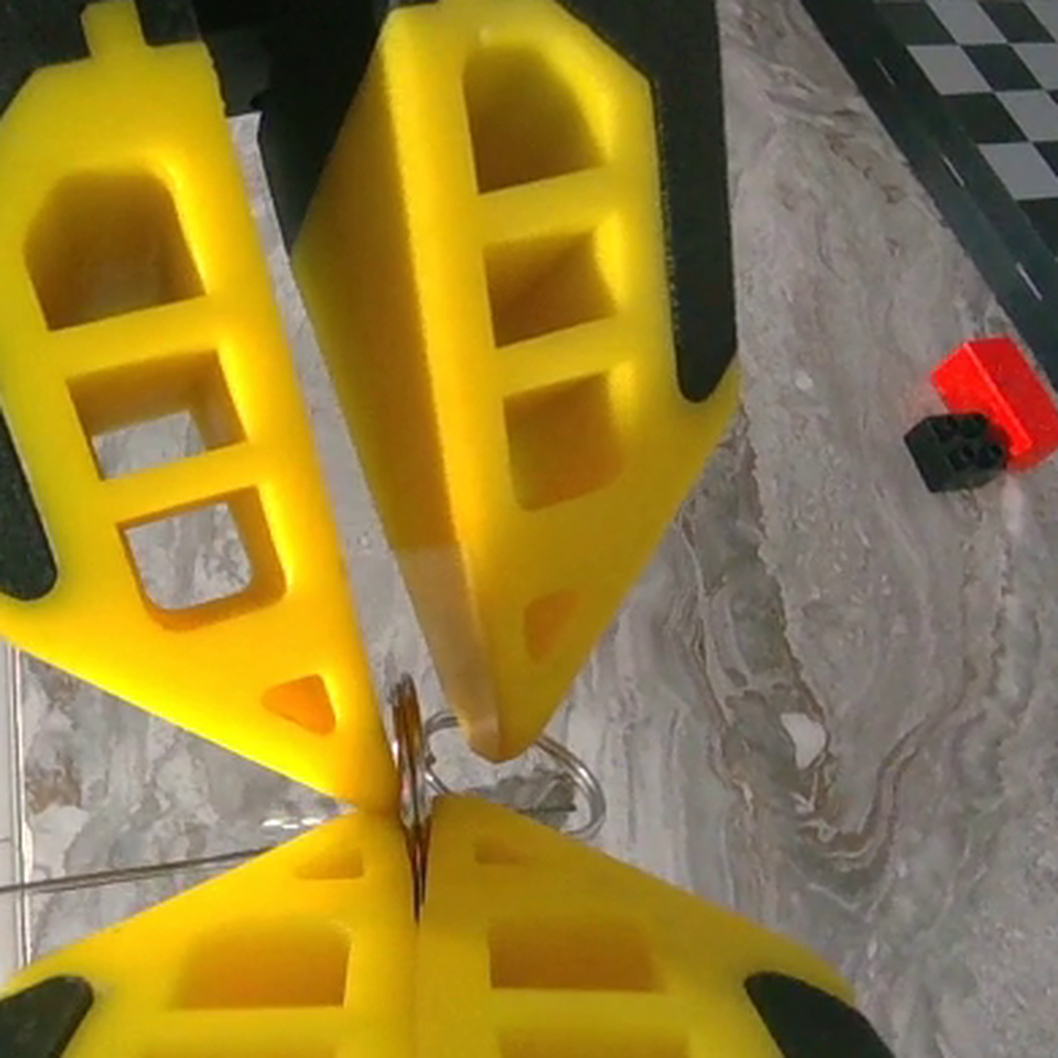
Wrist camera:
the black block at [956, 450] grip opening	4.1 centimetres
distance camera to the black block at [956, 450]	48.2 centimetres
